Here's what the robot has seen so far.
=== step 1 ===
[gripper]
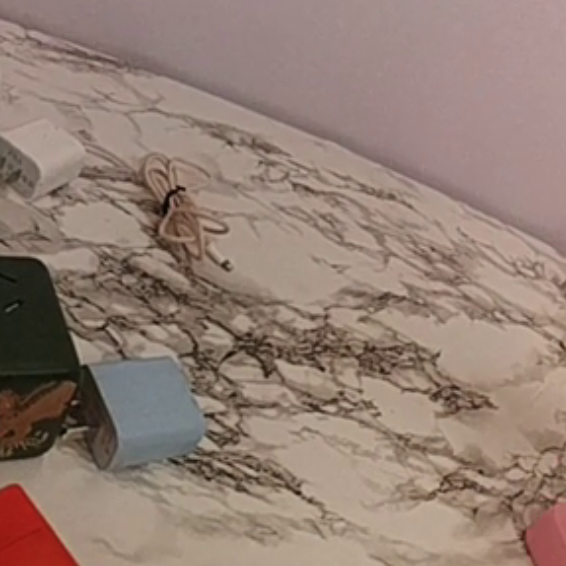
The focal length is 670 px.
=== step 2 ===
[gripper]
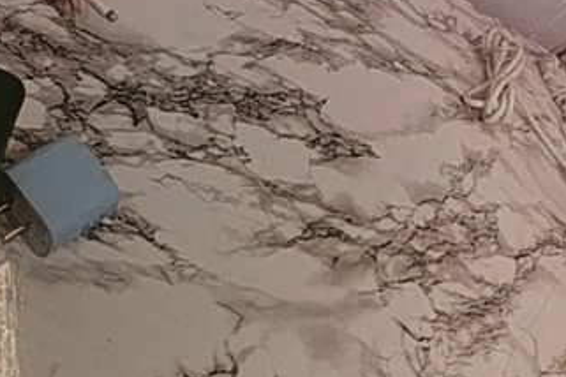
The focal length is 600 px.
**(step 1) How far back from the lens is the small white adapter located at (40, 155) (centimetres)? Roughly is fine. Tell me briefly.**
Looking through the camera, the small white adapter located at (40, 155) is about 33cm away.

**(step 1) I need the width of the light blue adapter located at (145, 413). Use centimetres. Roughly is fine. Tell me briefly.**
The light blue adapter located at (145, 413) measures 5cm across.

